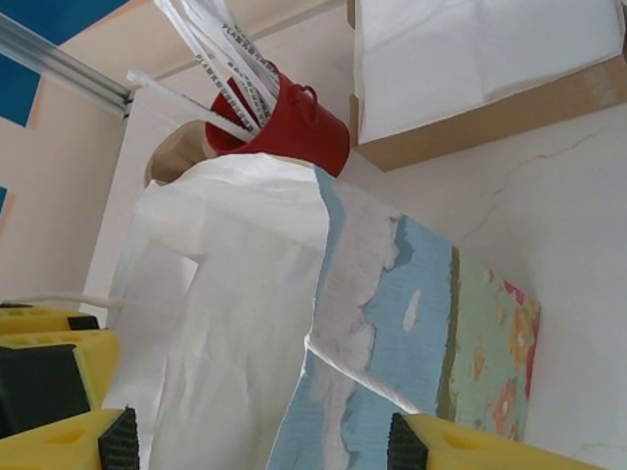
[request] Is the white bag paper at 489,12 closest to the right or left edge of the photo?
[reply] right
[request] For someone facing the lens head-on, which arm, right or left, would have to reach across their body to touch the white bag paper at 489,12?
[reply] right
